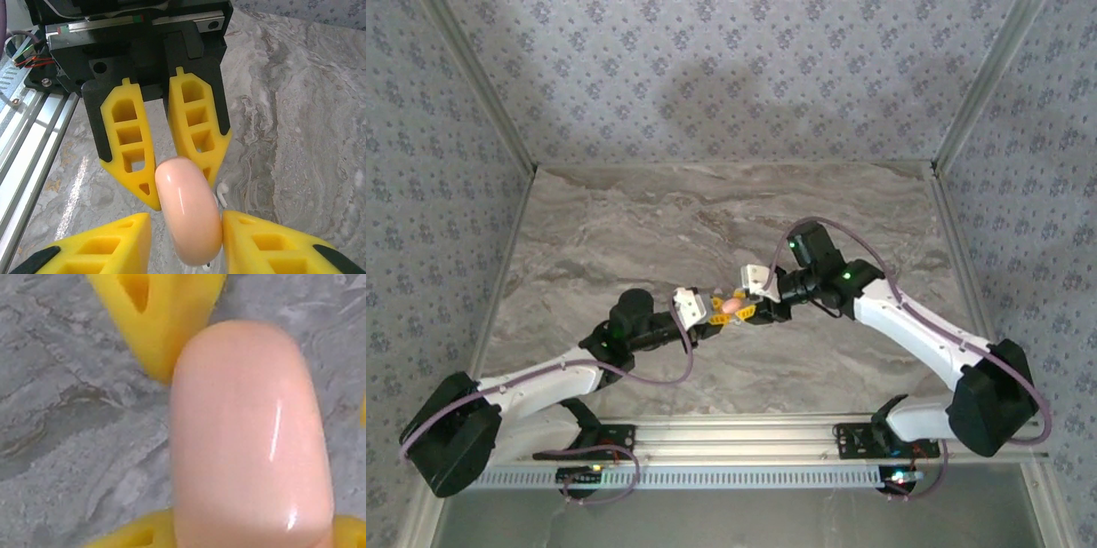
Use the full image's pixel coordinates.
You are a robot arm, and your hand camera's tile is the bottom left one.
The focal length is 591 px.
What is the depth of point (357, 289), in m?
0.43
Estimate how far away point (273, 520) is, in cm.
6.5
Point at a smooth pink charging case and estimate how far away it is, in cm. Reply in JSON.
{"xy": [249, 482], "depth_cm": 6.6}
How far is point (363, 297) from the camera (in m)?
0.43
